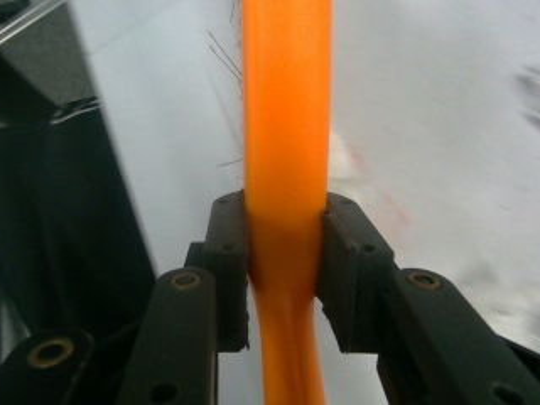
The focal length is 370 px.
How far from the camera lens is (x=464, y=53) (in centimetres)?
15.7

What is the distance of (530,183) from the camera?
146 mm

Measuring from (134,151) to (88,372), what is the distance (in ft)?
0.478

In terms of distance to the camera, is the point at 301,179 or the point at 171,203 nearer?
the point at 301,179

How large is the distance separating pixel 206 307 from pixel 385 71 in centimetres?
13.9

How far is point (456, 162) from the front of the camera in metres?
0.152

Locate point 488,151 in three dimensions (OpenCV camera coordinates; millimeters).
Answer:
(87, -20, 150)

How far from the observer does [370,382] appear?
0.489 ft

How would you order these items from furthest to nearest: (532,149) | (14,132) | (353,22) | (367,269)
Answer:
(14,132)
(353,22)
(532,149)
(367,269)

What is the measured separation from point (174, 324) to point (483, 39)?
0.166 m

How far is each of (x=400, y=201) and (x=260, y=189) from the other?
3.34 inches

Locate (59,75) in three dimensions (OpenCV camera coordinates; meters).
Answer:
(-0.589, -0.357, 0.987)

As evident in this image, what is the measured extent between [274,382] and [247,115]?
71 mm

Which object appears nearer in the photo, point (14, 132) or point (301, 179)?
point (301, 179)

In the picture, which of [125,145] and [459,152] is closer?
[459,152]

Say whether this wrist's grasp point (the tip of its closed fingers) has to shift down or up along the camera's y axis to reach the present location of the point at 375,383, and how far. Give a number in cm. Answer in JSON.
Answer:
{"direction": "down", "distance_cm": 6.4}

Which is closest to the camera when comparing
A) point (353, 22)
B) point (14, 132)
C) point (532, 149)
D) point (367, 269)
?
point (367, 269)

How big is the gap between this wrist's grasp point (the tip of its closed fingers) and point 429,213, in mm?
74

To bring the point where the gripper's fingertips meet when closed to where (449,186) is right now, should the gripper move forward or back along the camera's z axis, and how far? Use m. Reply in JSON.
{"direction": "forward", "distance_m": 0.039}

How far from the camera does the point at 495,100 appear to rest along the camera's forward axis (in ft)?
0.499

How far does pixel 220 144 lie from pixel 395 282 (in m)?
0.121

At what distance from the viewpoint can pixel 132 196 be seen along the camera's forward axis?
0.183 m

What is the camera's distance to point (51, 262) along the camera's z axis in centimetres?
25.1

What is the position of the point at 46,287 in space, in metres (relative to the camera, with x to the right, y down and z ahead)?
(-0.158, 0.060, 0.248)

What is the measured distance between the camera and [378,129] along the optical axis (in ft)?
0.526

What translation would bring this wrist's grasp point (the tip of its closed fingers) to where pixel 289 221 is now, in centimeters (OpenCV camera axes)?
(0.3, -0.4, -2.1)

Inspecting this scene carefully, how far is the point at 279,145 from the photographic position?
0.089 meters
